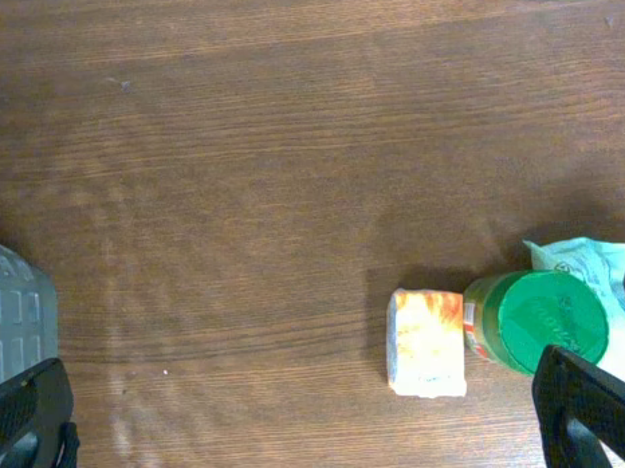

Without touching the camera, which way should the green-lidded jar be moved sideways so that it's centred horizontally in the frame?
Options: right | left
left
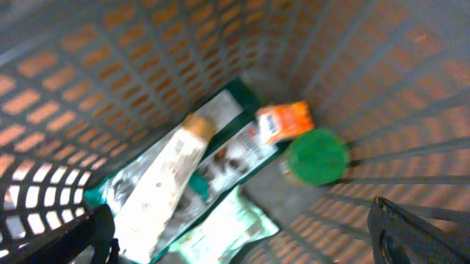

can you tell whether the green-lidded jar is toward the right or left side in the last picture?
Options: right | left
right
